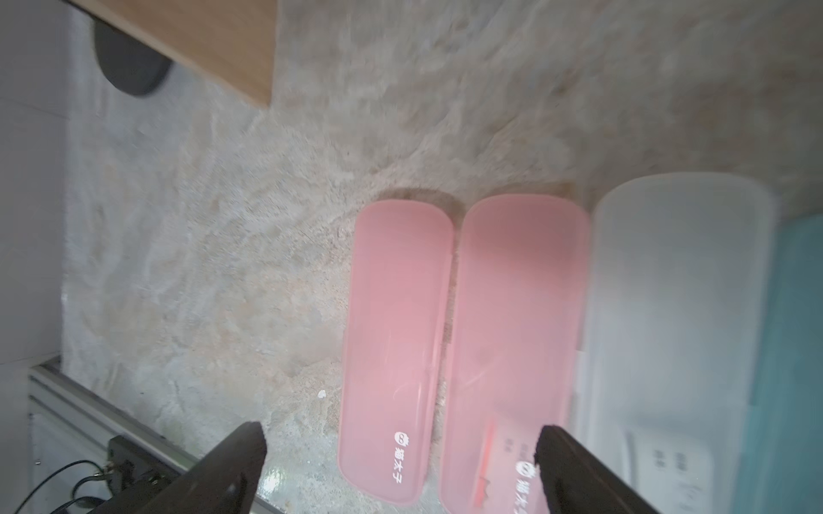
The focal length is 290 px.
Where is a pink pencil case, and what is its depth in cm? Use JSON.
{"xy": [404, 232], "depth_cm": 22.4}
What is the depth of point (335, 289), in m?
0.250
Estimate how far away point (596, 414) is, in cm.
18.8
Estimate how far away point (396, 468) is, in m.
0.241
